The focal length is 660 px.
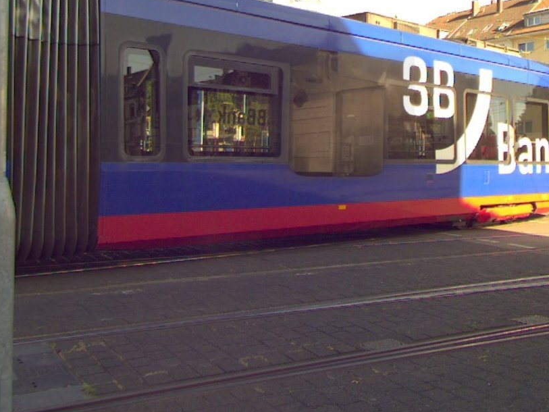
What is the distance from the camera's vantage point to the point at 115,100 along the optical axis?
7.30 m

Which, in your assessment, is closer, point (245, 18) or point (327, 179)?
point (245, 18)

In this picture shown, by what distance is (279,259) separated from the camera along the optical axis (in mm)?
8345

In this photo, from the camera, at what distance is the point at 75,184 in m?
6.99

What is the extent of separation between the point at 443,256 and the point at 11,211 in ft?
17.1

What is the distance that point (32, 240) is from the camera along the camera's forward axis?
672cm

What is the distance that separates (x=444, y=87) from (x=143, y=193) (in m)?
6.16

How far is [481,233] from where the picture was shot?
11.1m

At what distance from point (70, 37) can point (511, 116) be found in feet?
29.8

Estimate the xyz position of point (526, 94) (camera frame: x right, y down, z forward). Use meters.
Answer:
(5.01, -2.13, 13.12)

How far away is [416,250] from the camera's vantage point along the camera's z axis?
30.0 feet

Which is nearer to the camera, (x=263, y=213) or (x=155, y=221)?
(x=155, y=221)

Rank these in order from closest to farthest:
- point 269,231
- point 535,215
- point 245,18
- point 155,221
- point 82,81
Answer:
1. point 82,81
2. point 155,221
3. point 245,18
4. point 269,231
5. point 535,215

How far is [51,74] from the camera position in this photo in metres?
6.83

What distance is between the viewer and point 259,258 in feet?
27.3

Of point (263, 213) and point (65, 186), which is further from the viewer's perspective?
point (263, 213)

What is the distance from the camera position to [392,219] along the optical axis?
10.8 m

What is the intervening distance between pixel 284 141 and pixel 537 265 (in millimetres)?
3532

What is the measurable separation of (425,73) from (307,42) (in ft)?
9.50

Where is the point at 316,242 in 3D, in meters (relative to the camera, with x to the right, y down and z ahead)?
(0.60, 0.50, 9.74)

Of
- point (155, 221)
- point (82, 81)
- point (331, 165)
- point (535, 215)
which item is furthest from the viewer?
point (535, 215)

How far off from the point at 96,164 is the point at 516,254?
551 centimetres

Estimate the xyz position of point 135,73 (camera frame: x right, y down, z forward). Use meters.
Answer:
(-1.54, -1.40, 7.24)
